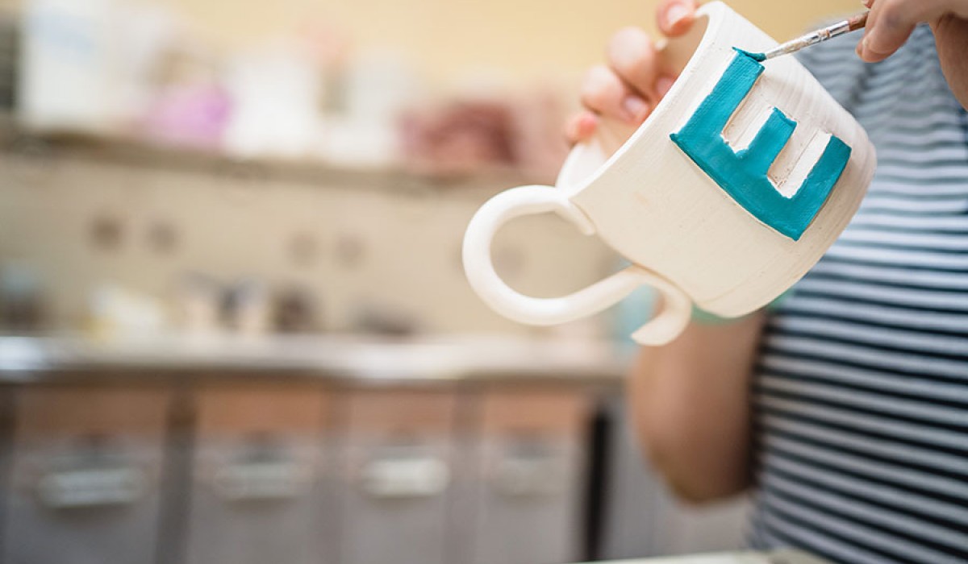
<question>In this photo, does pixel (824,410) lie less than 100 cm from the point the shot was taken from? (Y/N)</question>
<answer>Y</answer>
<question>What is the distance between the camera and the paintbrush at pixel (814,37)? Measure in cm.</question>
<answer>34.4 cm or so.</answer>
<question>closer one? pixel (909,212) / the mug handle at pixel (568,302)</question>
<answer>Should be the mug handle at pixel (568,302).</answer>
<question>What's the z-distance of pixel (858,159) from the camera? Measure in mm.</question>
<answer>Depth: 362 mm.</answer>
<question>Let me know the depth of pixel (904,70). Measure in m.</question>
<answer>Approximately 0.466 m.</answer>
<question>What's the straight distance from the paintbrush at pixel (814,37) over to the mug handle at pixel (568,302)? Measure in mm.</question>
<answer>The distance is about 129 mm.</answer>
